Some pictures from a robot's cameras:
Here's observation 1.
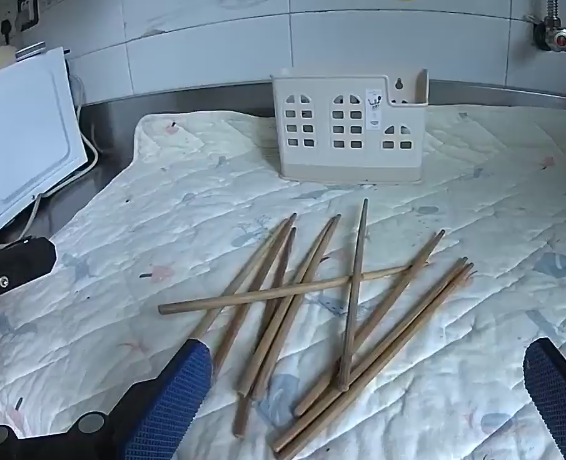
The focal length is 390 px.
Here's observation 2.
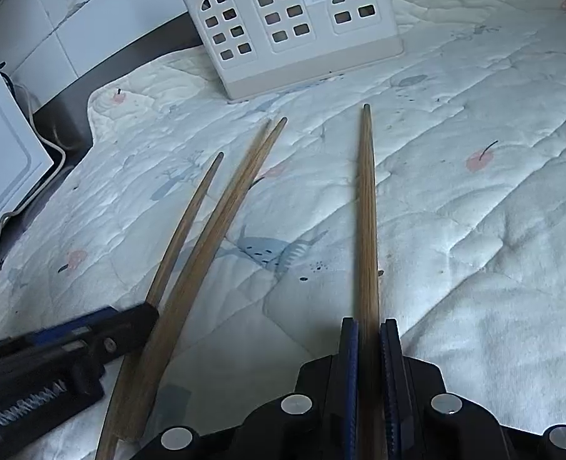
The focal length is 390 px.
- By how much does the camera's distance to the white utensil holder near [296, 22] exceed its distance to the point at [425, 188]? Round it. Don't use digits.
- fifteen centimetres
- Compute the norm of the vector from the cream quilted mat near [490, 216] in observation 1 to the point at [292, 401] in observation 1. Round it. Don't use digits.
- thirty centimetres
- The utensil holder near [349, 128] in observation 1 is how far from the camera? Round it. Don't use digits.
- forty-six centimetres
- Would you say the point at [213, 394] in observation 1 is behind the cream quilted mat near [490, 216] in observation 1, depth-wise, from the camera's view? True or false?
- false
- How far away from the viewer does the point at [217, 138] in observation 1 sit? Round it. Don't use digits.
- sixty-three centimetres
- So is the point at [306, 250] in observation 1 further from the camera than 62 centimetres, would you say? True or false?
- false
